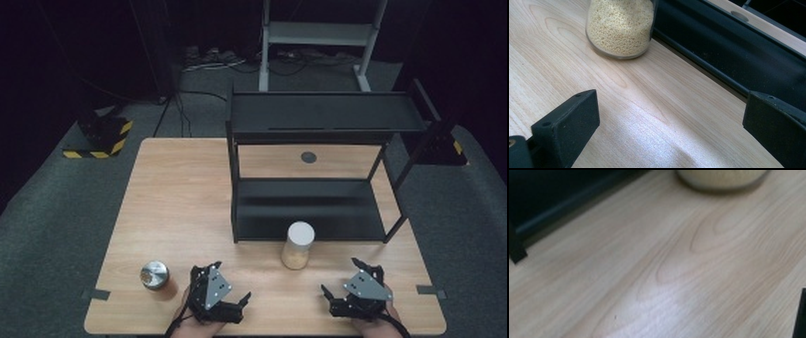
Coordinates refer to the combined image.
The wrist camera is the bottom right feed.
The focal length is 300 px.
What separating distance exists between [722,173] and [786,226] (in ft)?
0.17

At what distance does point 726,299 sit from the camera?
0.15 metres

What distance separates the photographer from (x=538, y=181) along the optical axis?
0.23 metres

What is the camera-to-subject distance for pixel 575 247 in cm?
18.5

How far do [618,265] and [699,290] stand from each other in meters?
0.05

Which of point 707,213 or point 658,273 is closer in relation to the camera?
point 658,273

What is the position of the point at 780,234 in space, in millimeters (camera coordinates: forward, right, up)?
(186, 72, 11)

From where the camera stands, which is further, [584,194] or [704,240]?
[584,194]

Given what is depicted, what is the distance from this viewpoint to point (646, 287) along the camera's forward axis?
16.0 centimetres

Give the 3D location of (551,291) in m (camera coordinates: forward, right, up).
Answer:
(0.160, -0.060, -0.021)

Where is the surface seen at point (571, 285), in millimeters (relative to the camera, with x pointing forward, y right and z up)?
(162, -49, -18)

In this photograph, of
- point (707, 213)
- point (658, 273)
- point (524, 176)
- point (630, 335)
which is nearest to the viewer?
point (630, 335)

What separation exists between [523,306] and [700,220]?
0.12 metres

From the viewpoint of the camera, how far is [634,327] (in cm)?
14.2

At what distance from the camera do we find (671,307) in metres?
0.15

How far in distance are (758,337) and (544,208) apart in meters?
0.15

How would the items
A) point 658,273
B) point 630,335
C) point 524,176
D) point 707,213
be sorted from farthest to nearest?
point 524,176 → point 707,213 → point 658,273 → point 630,335

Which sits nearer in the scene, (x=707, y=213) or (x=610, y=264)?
(x=610, y=264)

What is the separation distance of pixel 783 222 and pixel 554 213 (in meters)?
0.15

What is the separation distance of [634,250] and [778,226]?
0.291ft

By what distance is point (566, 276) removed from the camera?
0.550 ft

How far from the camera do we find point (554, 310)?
150 millimetres

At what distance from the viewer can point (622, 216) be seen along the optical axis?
20.6 cm
